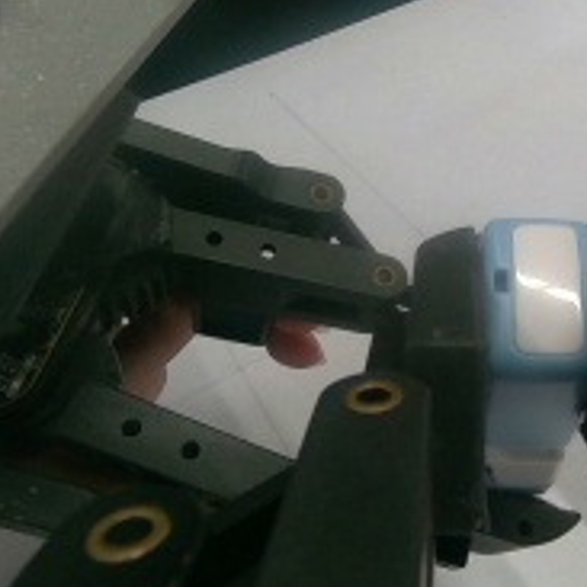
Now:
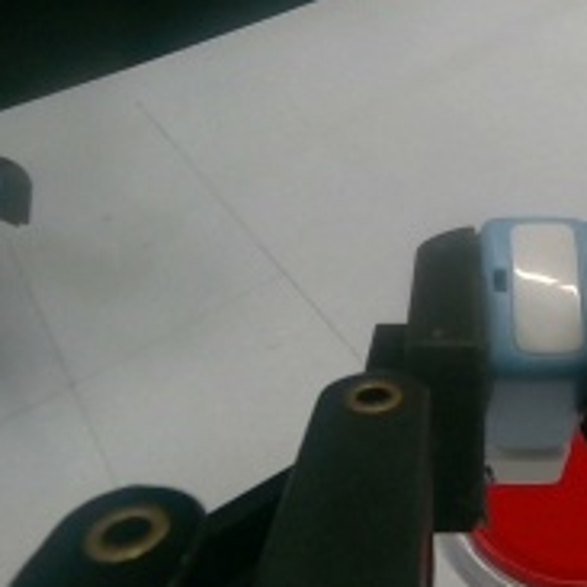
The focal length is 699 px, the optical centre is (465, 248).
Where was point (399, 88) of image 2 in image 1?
[537, 73]
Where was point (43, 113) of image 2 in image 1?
[179, 104]
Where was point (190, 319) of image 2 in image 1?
hidden
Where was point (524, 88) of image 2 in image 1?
out of view
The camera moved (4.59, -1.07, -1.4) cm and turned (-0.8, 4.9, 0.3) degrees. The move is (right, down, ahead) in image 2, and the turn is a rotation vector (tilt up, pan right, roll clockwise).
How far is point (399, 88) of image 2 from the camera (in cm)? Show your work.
Same point in image 1: (537, 73)
Lens distortion: small
With the camera's turn undone = (537, 73) rotated by (0.8, -4.9, -0.3) degrees = (476, 63)
Shift in x = 476 − 399 = 77 px
Pixels from centre = 476 − 465 = 11 px
Depth = (focal length × move right − pixels from centre × move ahead) / shift = (699 × 4.59 − 11 × (-1.4)) / 77 = (3208.41 − (-15.4)) / 77 = 3223.81 / 77 = 41.9 cm
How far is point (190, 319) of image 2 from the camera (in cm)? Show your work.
Same point in image 1: hidden, so can't triangulate
Estimated depth ≈ 28.7 cm
